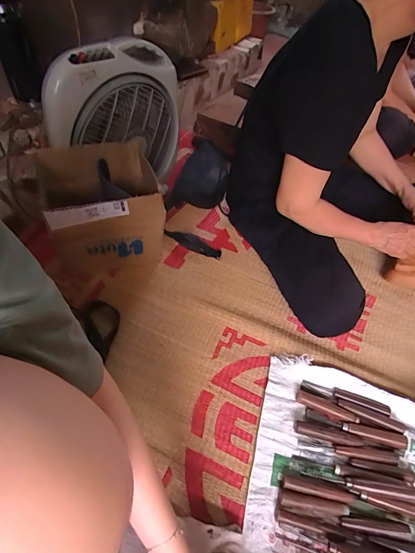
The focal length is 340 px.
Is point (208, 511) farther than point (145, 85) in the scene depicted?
No

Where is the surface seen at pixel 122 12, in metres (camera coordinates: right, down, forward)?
(-0.310, -0.960, 1.226)

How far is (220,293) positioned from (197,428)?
307 millimetres

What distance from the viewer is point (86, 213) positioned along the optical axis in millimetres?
637

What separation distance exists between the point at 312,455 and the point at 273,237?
45.7 cm

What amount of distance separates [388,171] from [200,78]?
804 millimetres

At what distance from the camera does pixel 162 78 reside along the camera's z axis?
0.783m

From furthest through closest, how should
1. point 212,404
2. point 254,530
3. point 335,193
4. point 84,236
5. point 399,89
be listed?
1. point 399,89
2. point 335,193
3. point 84,236
4. point 212,404
5. point 254,530

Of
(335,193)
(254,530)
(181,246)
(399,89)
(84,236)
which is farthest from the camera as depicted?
(399,89)

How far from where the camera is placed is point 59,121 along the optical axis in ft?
2.298

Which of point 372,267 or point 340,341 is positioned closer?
point 340,341

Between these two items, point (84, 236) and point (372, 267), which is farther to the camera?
point (372, 267)

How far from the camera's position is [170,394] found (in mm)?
635

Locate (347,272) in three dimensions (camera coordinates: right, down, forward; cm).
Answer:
(29.7, -0.9, 71.3)

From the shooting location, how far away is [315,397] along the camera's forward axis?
644mm

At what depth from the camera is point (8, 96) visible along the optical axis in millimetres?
960

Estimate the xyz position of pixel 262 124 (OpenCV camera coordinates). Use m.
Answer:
(0.137, -0.379, 0.837)

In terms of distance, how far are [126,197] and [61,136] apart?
220mm

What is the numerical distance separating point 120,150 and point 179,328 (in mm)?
416

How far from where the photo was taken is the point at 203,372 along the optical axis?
670mm

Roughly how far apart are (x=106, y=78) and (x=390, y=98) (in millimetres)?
901

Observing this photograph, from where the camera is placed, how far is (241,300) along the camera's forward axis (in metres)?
0.791

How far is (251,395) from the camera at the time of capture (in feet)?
2.134
